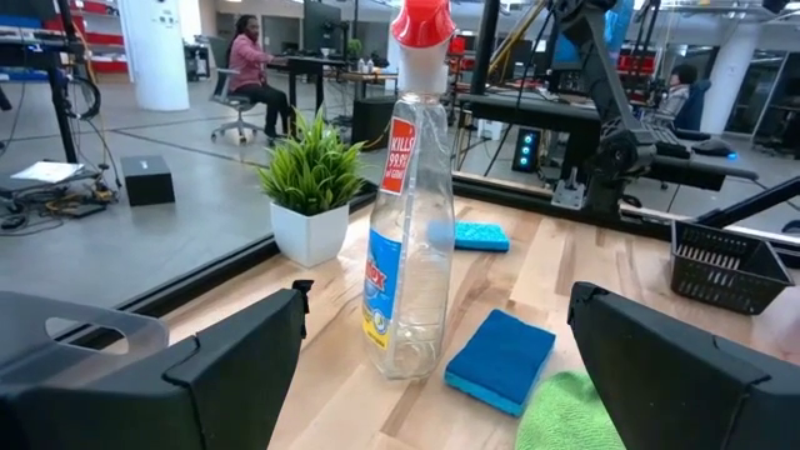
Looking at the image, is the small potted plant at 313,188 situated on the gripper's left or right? left
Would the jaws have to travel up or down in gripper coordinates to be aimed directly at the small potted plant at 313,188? down
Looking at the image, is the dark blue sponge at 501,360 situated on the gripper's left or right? right
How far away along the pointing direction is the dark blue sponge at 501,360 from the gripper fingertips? 0.17 m
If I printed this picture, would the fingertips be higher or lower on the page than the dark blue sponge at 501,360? higher
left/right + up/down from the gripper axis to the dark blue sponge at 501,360 right 0.07 m and down 0.16 m
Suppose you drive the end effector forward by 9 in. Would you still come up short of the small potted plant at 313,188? yes
